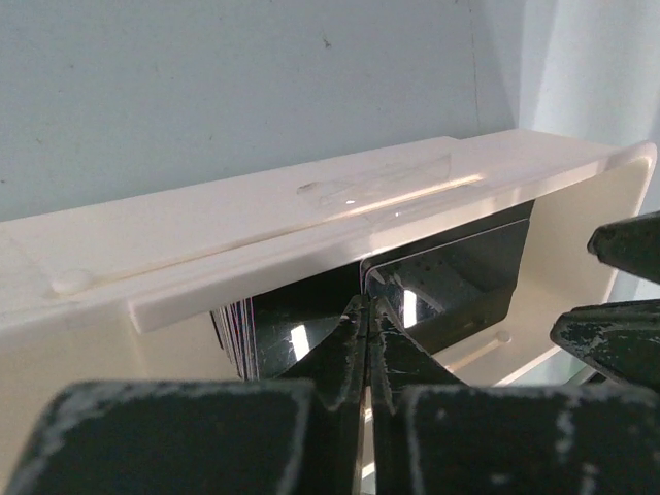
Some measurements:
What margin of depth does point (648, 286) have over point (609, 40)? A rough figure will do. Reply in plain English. The depth of point (648, 286) exceeds that of point (609, 40) by 21 cm.
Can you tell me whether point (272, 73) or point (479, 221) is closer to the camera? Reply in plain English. For point (272, 73) versus point (479, 221), closer to the camera is point (272, 73).
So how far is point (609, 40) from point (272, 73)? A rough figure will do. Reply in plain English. distance from point (609, 40) to point (272, 73) is roughly 20 cm
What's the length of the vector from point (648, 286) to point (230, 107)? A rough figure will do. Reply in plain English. Point (648, 286) and point (230, 107) are 47 cm apart.
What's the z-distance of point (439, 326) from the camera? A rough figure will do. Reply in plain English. The camera is separated from point (439, 326) by 18 cm.
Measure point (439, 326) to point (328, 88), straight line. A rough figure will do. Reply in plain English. Point (439, 326) and point (328, 88) are 10 cm apart.
